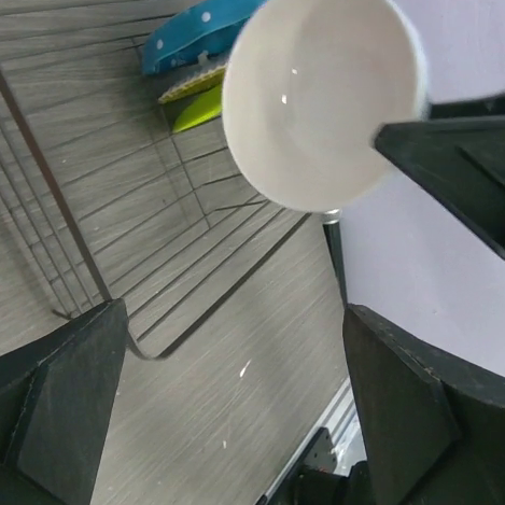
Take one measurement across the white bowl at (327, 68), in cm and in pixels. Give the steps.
Physical size ≈ 11.0 cm
Edges: (223, 102), (426, 102)
Size in pixels = 426 - 223 = 203 px
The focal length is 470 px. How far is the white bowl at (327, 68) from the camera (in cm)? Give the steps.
Depth = focal length × physical size / size in pixels = 470 × 11.0 / 203 = 25.5 cm
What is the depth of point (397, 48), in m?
0.217
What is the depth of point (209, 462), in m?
0.500
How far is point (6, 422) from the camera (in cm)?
7.3
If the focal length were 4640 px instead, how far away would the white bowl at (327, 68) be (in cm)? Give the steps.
Depth = focal length × physical size / size in pixels = 4640 × 11.0 / 203 = 251.4 cm
